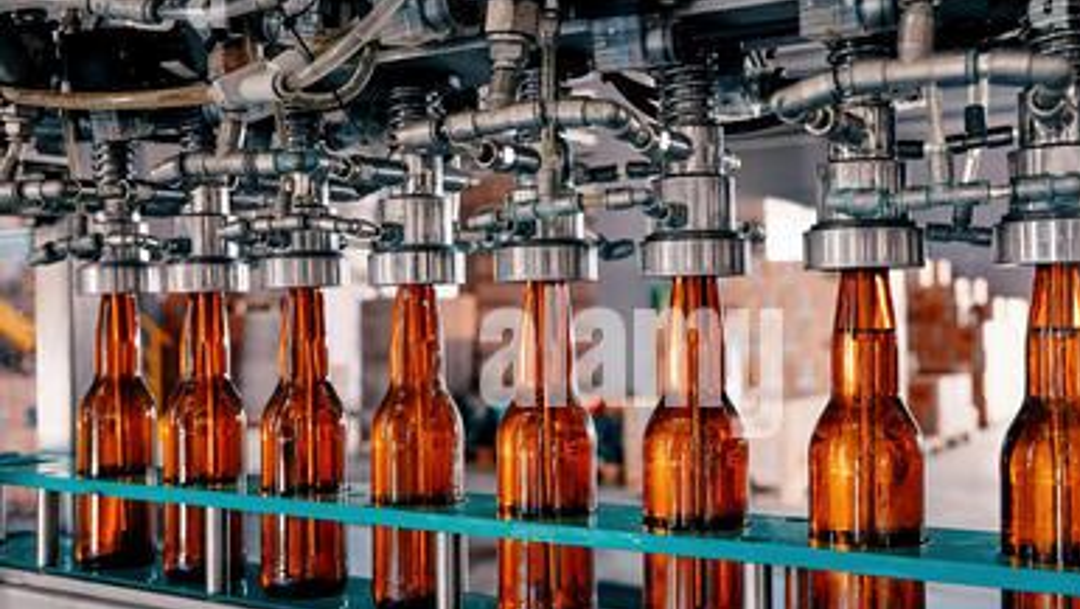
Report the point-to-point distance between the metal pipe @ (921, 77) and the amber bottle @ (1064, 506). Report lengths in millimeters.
249
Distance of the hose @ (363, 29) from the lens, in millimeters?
899
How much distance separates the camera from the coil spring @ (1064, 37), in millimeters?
820
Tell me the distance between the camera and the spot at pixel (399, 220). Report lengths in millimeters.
1020
